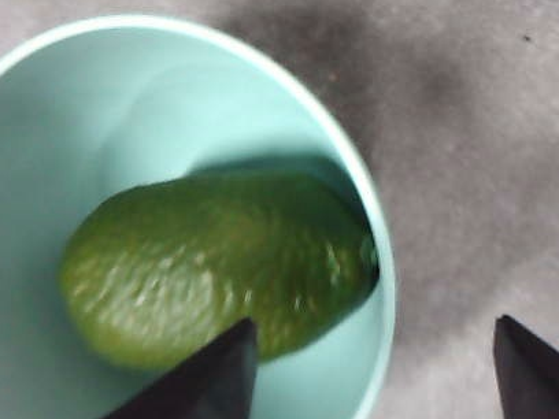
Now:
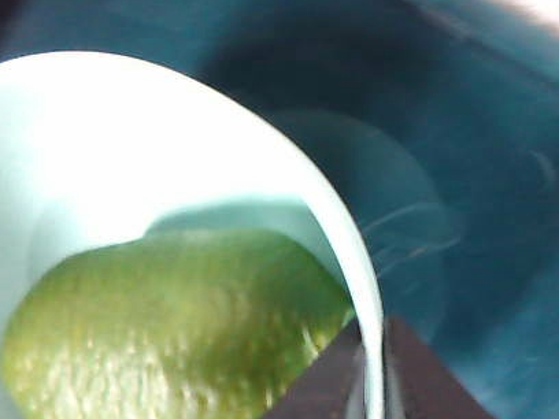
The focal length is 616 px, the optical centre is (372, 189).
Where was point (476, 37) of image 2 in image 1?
out of view
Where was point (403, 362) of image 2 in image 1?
on the gripper
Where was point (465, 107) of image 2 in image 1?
out of view
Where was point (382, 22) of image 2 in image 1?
out of view
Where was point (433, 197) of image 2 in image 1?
out of view
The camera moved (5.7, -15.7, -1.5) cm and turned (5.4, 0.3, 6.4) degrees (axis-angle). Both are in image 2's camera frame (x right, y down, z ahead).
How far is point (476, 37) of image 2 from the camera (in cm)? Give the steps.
In image 1: out of view, so can't triangulate
Estimated depth ≈ 17.1 cm
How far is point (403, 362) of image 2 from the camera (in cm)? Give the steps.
In image 1: it moves with the camera, so can't triangulate
Estimated depth ≈ 10.1 cm
